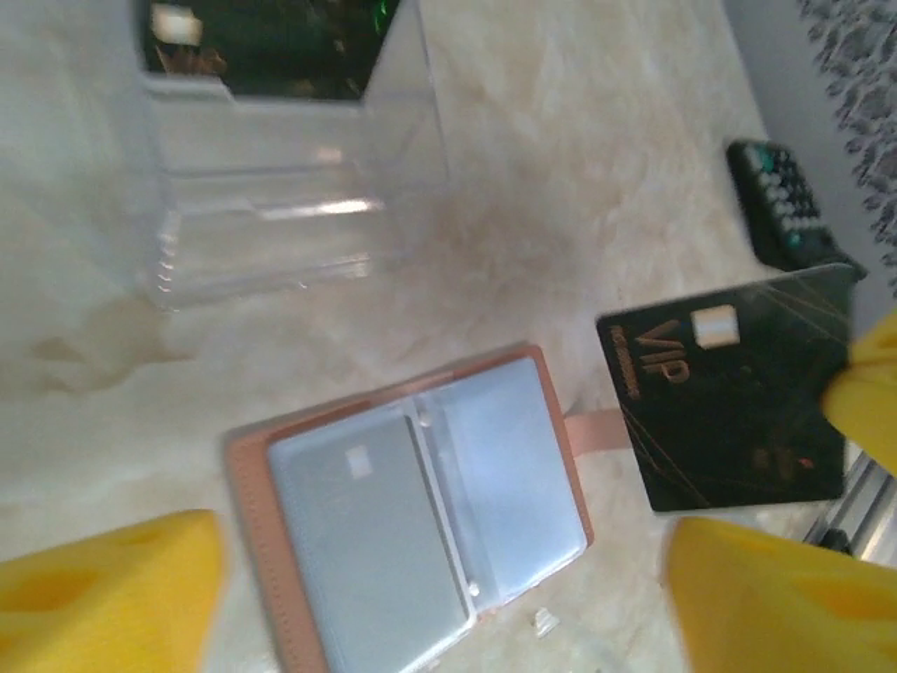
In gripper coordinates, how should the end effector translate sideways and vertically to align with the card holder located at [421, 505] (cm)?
left by 0.9 centimeters, down by 8.0 centimeters

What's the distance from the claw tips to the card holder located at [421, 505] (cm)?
12.5 centimeters

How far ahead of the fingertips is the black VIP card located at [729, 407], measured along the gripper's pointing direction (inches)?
2.1 inches

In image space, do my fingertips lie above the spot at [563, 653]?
yes

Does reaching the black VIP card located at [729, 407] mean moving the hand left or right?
right

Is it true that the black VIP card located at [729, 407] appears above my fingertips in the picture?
yes

